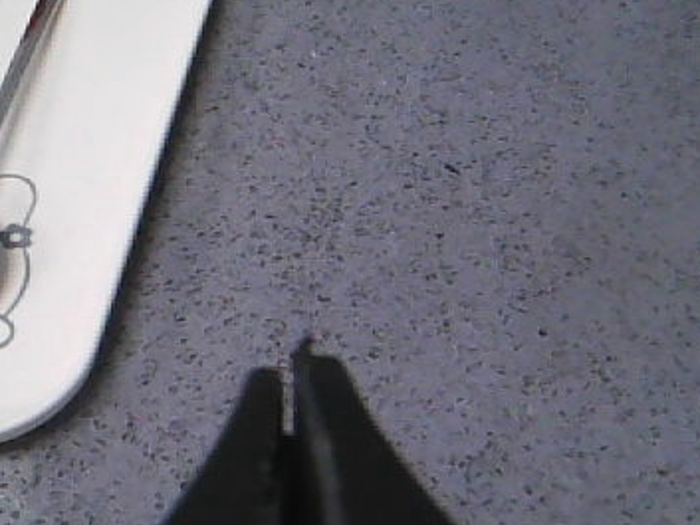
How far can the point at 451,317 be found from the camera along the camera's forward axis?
0.32 m

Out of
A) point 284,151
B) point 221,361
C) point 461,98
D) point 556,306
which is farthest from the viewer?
point 461,98

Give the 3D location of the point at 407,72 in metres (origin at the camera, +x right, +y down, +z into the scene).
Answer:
(0.023, -0.077, 0.391)

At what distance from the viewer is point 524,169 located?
363 millimetres

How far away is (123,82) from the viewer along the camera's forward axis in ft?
1.22

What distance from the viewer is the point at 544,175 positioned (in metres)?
0.36

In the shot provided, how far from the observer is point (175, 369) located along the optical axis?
29.7cm

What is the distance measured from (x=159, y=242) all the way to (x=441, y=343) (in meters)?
0.10

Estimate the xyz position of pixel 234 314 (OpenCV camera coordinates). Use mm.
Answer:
(-37, 16, 312)

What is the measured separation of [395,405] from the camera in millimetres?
297

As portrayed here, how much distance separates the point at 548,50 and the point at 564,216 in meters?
0.09

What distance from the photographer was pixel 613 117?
385 mm

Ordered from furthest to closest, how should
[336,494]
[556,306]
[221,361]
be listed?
[556,306]
[221,361]
[336,494]

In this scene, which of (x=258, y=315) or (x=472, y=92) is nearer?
(x=258, y=315)

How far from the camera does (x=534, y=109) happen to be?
384 mm

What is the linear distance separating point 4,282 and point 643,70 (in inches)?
10.38

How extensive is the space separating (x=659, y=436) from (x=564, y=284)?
0.187 ft

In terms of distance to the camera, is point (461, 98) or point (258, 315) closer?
point (258, 315)

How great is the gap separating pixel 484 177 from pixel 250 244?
91 mm

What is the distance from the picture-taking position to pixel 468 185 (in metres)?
0.35

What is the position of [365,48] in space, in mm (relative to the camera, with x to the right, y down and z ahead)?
(7, -88, 399)

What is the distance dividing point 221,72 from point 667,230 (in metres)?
0.18
